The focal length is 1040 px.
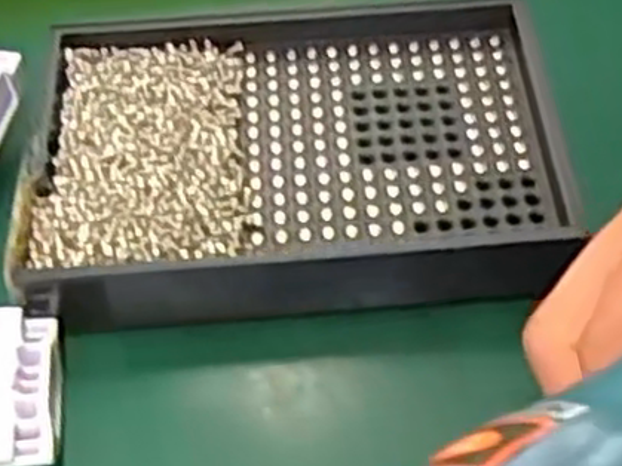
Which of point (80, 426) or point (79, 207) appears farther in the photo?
point (79, 207)

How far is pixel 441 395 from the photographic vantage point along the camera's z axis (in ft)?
0.795

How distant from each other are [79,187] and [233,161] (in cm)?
4.0

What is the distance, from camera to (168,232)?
10.26 inches

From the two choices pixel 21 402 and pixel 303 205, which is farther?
pixel 303 205

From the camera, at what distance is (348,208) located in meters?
0.267

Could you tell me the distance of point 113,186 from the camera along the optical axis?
27.0 centimetres

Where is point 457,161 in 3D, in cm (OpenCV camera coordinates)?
(3.9, -1.9, 27.6)

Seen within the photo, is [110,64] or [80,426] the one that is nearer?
[80,426]

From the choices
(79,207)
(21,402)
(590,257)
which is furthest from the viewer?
(79,207)

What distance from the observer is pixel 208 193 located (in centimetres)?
26.8

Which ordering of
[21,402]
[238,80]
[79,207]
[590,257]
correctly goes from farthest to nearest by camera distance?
[238,80]
[79,207]
[21,402]
[590,257]

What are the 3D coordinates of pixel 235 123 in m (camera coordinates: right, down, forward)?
(-0.020, -0.030, 0.284)

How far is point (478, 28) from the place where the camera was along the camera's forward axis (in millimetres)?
303

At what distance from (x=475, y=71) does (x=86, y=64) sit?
0.360 feet

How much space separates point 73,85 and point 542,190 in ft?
0.431

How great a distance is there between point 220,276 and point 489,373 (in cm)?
6.7

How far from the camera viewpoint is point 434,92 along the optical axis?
0.955ft

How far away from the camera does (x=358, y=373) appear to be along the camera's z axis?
0.805 feet

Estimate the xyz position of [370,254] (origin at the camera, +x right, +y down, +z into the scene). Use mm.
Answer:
(14, 5, 245)

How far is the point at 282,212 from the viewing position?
0.877 feet

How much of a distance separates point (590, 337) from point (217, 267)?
9.6 cm

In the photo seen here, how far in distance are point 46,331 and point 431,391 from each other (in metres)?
0.093
